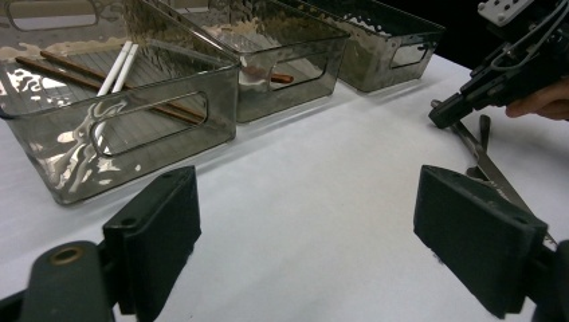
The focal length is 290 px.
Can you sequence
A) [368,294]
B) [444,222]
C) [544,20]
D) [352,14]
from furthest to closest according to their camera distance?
1. [352,14]
2. [544,20]
3. [368,294]
4. [444,222]

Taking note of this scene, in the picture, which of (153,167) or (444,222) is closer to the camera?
(444,222)

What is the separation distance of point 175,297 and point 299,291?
0.075 meters

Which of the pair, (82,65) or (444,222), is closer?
(444,222)

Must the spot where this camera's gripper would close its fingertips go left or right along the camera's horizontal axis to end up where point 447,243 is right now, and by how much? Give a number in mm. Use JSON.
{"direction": "right", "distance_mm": 37}

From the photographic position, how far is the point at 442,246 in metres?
0.085

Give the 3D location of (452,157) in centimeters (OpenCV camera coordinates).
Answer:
(18.3, -0.4, 31.4)

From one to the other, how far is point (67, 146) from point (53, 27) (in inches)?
10.41

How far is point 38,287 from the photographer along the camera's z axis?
5.0 centimetres

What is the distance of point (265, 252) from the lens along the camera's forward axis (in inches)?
7.82

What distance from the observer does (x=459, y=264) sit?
0.259ft

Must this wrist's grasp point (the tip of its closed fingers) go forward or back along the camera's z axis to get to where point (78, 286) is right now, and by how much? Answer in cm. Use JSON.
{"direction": "back", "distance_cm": 6.3}

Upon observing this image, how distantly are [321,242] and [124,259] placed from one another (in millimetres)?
165

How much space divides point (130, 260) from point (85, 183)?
0.171 meters

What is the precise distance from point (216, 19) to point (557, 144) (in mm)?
523

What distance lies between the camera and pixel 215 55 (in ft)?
0.871

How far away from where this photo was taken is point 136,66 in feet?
1.170

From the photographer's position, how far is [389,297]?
0.614 feet

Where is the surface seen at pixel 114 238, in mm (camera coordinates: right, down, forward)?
(-36, 17, 62)

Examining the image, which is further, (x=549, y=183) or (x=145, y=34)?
(x=145, y=34)

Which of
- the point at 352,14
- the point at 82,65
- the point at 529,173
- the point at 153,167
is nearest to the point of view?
the point at 153,167

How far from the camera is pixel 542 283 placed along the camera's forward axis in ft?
0.201

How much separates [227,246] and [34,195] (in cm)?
14.3

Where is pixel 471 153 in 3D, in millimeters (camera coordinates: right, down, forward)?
(210, -8, 324)

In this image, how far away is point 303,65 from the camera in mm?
404

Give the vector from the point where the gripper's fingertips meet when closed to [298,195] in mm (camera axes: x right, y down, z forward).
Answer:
(2, 21, 128)

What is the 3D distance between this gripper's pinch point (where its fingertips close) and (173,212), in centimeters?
5.4
